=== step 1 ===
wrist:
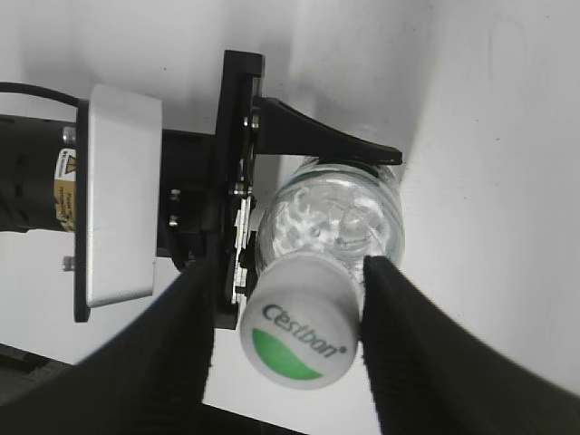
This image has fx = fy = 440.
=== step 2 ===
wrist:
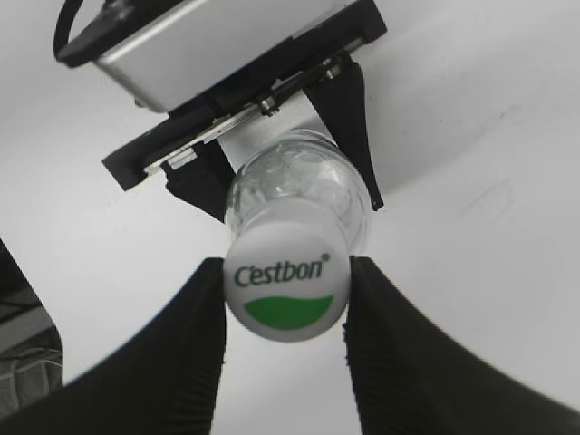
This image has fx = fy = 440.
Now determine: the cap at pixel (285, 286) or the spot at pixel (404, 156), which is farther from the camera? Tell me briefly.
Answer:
The spot at pixel (404, 156) is the farther one.
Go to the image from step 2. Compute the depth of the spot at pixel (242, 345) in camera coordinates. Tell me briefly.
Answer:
About 11.8 inches.
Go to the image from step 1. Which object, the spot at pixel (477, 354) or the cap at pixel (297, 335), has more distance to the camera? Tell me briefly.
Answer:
the cap at pixel (297, 335)
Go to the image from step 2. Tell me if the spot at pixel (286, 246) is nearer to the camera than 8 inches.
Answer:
Yes.
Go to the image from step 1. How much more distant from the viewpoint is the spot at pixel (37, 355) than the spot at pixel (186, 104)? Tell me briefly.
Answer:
by 3.8 inches
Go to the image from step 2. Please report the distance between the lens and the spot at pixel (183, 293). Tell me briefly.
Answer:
That's 3.8 inches.
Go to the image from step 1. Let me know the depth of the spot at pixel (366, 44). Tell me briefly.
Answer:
Depth: 9.8 inches.
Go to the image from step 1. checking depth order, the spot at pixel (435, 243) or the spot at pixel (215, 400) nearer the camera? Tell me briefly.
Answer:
The spot at pixel (435, 243).
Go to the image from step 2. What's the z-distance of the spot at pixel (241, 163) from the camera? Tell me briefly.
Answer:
That's 10.9 inches.
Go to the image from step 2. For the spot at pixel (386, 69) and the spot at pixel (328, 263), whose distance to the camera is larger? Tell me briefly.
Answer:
It would be the spot at pixel (386, 69).
